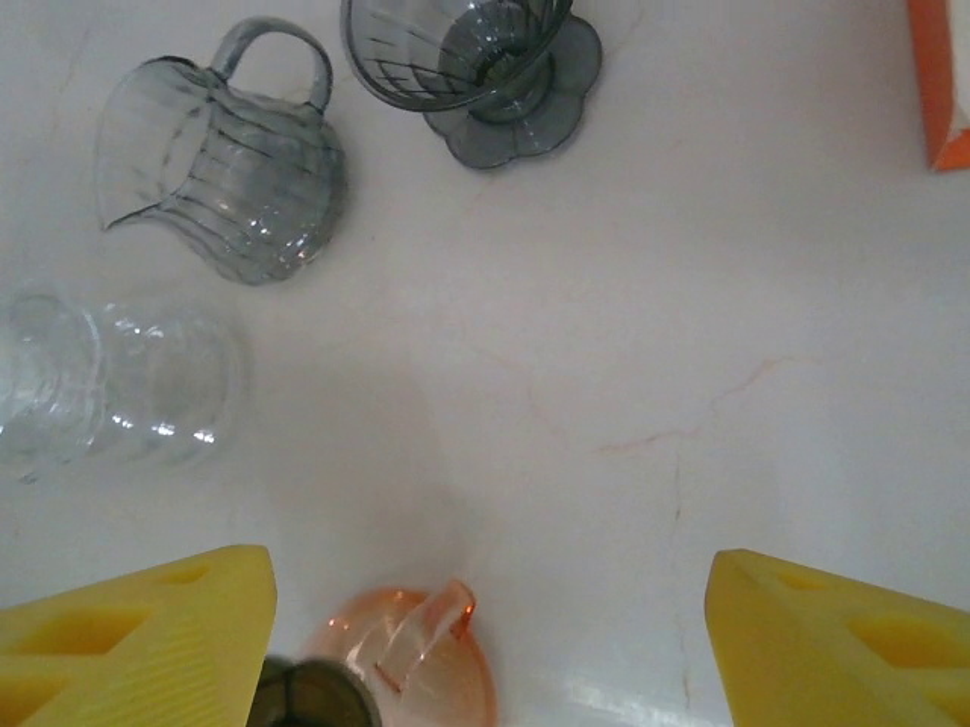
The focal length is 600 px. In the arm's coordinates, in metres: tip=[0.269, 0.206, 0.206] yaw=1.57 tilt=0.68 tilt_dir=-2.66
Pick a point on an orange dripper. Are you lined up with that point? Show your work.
Orange dripper: pixel (411, 667)
Going straight down, the gripper lands at: (637, 488)
Error right in the image ≈ -0.079 m
Error up in the image ≈ -0.066 m
Image right, in the arm's axes = (cos(yaw), sin(yaw)) = (cos(1.57), sin(1.57)) = (0.001, 1.000)
Image up, in the arm's axes = (-sin(yaw), cos(yaw)) = (-1.000, 0.001)
Move = error right × image right + error up × image up = -0.079 × (0.001, 1.000) + (-0.066) × (-1.000, 0.001) = (0.066, -0.079) m
Goal = tip + move = (0.269, 0.206) + (0.066, -0.079) = (0.335, 0.127) m
Length of the move = √(0.066² + (-0.079)²) = 0.103 m
Lined up (within 0.02 m)? 0.103 ≥ 0.02, so no
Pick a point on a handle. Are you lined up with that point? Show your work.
Handle: pixel (322, 73)
Going straight down, the gripper lands at: (637, 488)
Error right in the image ≈ -0.154 m
Error up in the image ≈ 0.217 m
Image right, in the arm's axes = (cos(yaw), sin(yaw)) = (cos(1.57), sin(1.57)) = (0.001, 1.000)
Image up, in the arm's axes = (-sin(yaw), cos(yaw)) = (-1.000, 0.001)
Move = error right × image right + error up × image up = -0.154 × (0.001, 1.000) + 0.217 × (-1.000, 0.001) = (-0.217, -0.154) m
Goal = tip + move = (0.269, 0.206) + (-0.217, -0.154) = (0.052, 0.052) m
Length of the move = √((-0.217)² + (-0.154)²) = 0.266 m
Lined up (within 0.02 m)? 0.266 ≥ 0.02, so no
